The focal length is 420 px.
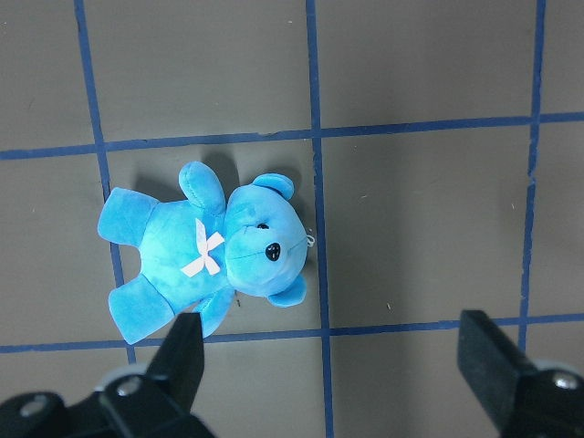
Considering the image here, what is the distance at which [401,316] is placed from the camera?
491 mm

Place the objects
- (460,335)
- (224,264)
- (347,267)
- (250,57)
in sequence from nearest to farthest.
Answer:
(460,335) → (224,264) → (250,57) → (347,267)

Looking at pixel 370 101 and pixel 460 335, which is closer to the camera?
pixel 460 335

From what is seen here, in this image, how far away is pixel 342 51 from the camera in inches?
17.68

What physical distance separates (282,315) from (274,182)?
159 millimetres

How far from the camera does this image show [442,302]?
0.49 m

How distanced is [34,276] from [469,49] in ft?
1.79

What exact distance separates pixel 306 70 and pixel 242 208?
6.52 inches

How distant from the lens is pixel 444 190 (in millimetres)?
471

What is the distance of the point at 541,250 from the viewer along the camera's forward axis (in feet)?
1.57

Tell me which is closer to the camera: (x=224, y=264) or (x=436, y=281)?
(x=224, y=264)

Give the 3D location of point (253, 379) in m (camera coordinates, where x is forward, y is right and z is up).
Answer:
(0.501, -0.051, -0.191)

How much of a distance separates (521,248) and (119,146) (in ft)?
1.52

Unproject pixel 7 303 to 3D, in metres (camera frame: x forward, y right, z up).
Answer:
(0.489, -0.335, -0.099)

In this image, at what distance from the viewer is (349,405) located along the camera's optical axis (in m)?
0.51

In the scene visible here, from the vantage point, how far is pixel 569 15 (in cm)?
44.6

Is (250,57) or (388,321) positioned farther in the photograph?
(388,321)

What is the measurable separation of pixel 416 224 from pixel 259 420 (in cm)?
29.9

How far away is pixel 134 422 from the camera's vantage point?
91 mm

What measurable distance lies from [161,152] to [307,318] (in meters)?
0.25

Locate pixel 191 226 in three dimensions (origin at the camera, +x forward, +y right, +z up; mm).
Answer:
(418, -104, -8)

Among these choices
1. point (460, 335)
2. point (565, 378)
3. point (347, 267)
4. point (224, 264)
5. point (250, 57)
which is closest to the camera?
point (565, 378)

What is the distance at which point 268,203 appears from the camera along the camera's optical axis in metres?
0.42
